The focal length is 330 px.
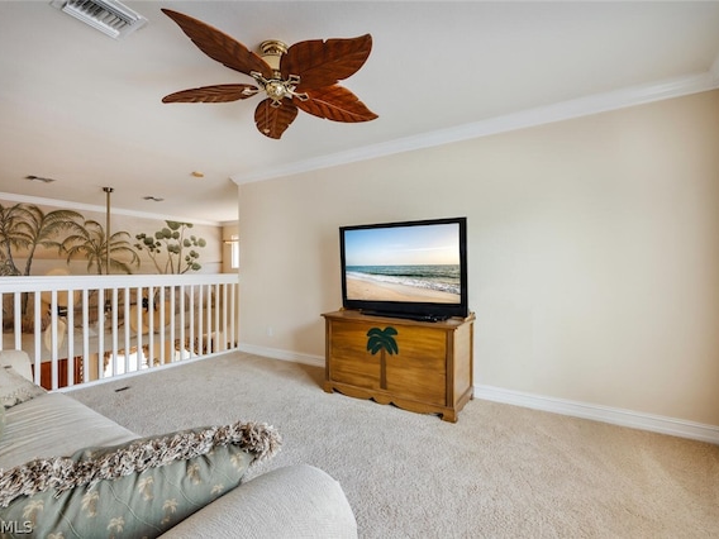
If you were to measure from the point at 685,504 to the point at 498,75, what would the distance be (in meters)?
2.51

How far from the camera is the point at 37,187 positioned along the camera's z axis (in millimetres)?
4478

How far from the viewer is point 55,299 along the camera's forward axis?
286cm

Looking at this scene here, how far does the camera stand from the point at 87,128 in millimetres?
2775

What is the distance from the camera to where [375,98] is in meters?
2.41

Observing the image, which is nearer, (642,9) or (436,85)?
(642,9)

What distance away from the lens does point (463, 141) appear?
115 inches

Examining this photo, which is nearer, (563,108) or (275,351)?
(563,108)

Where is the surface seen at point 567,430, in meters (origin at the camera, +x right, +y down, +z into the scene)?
(1.41, 1.10, 2.29)

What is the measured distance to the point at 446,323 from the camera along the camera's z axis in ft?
8.17

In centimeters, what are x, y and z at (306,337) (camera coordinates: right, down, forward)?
(-61, 78, 379)

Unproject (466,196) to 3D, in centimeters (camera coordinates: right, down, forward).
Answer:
(93, -64, 291)

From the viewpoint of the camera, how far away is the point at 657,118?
2.31m

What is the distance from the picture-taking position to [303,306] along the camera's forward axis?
382cm

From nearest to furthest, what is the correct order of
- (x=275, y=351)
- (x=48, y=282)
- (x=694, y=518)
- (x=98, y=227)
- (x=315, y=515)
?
1. (x=315, y=515)
2. (x=694, y=518)
3. (x=48, y=282)
4. (x=275, y=351)
5. (x=98, y=227)

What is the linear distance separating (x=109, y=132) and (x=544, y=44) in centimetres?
343

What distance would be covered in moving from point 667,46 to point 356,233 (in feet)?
7.56

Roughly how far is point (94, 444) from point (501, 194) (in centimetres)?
299

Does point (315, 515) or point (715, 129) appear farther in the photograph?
point (715, 129)

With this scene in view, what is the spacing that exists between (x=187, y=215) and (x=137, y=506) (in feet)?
23.9

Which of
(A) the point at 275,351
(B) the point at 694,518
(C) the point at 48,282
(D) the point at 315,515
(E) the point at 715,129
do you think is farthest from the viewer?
(A) the point at 275,351

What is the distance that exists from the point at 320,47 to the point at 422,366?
2.11 meters

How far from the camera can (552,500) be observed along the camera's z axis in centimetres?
161
